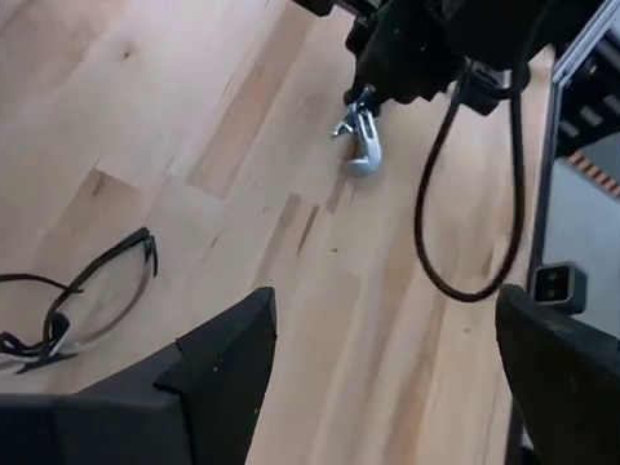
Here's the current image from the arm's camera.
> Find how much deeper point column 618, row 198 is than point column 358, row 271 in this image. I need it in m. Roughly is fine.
1.59
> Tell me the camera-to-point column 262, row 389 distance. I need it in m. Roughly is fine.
0.09
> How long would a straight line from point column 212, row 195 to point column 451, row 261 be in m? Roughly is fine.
0.23
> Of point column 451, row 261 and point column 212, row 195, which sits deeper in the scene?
point column 451, row 261
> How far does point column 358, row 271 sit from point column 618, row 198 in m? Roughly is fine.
2.20
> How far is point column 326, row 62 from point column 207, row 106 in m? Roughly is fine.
0.13
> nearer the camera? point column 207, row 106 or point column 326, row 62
point column 207, row 106
